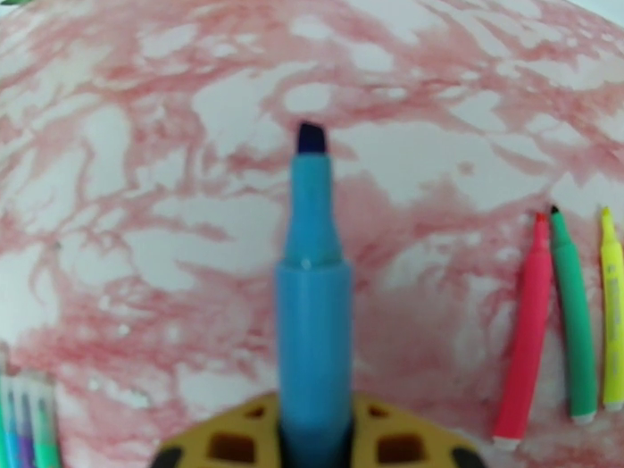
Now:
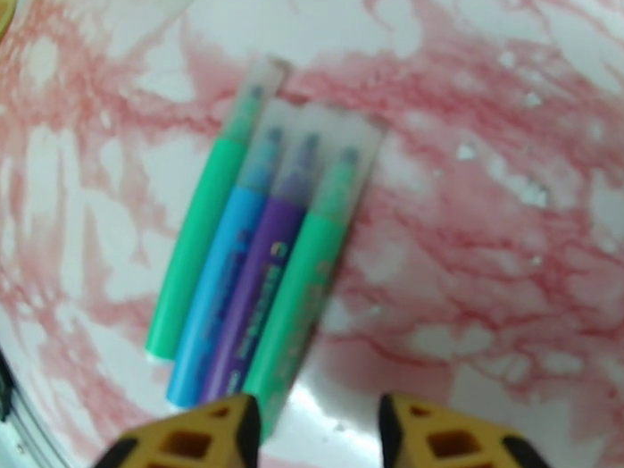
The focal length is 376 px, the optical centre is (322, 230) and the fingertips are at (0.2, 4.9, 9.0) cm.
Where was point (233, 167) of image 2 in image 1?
[0, 420]
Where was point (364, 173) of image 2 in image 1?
[51, 412]
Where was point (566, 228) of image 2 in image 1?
[167, 415]
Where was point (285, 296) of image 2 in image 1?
out of view
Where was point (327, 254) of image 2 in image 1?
[53, 462]
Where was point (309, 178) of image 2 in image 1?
[29, 421]
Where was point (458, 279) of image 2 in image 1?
[118, 464]
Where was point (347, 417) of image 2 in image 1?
out of view
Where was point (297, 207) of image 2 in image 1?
[30, 439]
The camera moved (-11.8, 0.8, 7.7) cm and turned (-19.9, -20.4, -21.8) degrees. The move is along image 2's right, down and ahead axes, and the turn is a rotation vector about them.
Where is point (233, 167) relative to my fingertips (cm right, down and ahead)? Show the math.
Same point in image 1: (0, 420)
Lens distortion: too large to triangulate
Depth by eye ≈ 13.7 cm
Right of the camera = (x - centre x) · depth / focal length = (233 - 322) · 13.7 / 376 = -3.2 cm
Down from the camera = (y - centre y) · depth / focal length = (167 - 230) · 13.7 / 376 = -2.3 cm
From the fingertips = (right, down, depth) - fingertips = (-3.2, -2.3, 13.7) - (0.2, 4.9, 9.0) = (-3.4, -7.2, 4.7) cm
If I closed now, would that point be between the fingertips? no
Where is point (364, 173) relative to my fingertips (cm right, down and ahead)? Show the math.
Same point in image 1: (51, 412)
Lens distortion: too large to triangulate
Depth by eye ≈ 13.1 cm
Right of the camera = (x - centre x) · depth / focal length = (364 - 322) · 13.1 / 376 = 1.5 cm
Down from the camera = (y - centre y) · depth / focal length = (173 - 230) · 13.1 / 376 = -2.0 cm
From the fingertips = (right, down, depth) - fingertips = (1.5, -2.0, 13.1) - (0.2, 4.9, 9.0) = (1.3, -6.9, 4.1) cm
If I closed now, would that point be between the fingertips? no
